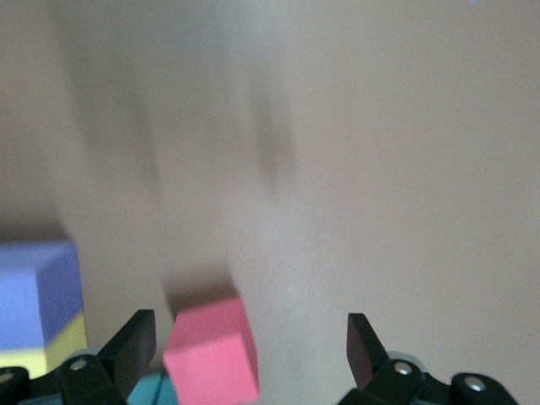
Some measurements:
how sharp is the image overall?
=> a bit soft and blurry
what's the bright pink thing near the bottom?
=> it's a pink block.
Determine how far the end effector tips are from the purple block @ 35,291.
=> Around 16.3 cm to the purple block @ 35,291.
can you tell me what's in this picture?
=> a few colorful blocks sit at the lower left of a plain greyish surface, with two black gripper fingers poking in from the bottom.
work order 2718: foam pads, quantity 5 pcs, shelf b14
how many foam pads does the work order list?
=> it lists 5 pcs of foam pads.
